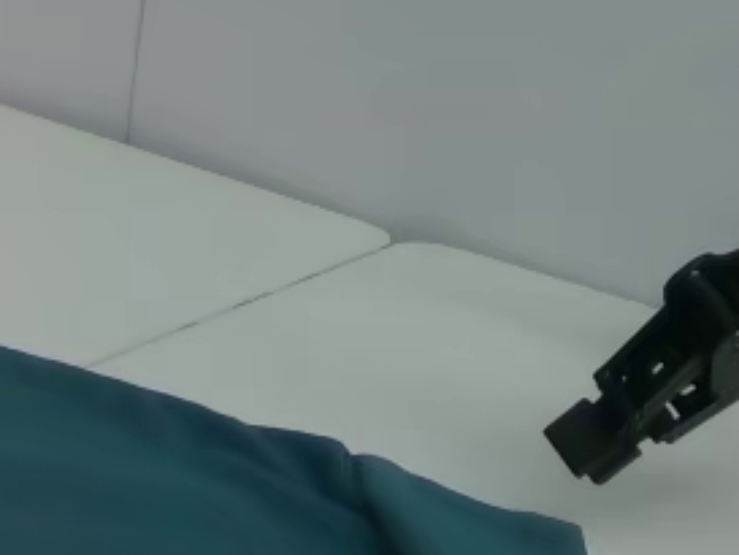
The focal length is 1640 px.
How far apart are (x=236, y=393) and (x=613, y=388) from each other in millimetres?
155

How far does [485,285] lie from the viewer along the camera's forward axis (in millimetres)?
831

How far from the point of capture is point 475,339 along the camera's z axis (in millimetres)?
746

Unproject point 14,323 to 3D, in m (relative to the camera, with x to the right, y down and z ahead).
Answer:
(-0.143, 0.019, 0.664)

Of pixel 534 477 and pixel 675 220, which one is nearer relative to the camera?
pixel 534 477

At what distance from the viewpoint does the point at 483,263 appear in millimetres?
868

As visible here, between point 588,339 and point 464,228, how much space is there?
13.5cm

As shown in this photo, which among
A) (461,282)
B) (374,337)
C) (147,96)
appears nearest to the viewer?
(374,337)

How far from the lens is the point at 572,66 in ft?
2.761

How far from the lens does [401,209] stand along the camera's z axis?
902mm

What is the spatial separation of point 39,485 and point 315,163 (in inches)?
16.86

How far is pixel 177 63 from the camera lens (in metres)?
0.949

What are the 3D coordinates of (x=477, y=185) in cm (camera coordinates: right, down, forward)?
(5.8, -4.9, 87.9)

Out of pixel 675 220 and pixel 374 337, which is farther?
pixel 675 220

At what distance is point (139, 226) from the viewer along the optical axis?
821 millimetres

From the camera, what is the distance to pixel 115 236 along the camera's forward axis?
31.26 inches

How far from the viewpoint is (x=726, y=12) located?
0.801 meters

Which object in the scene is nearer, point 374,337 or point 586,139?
point 374,337

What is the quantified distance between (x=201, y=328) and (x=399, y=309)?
0.367ft

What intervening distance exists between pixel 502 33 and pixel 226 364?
11.01 inches

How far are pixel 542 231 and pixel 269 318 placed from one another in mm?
202

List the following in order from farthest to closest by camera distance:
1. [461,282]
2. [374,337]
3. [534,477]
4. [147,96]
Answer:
[147,96]
[461,282]
[374,337]
[534,477]

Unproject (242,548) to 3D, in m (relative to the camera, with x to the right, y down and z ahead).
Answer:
(-0.039, 0.083, 0.502)
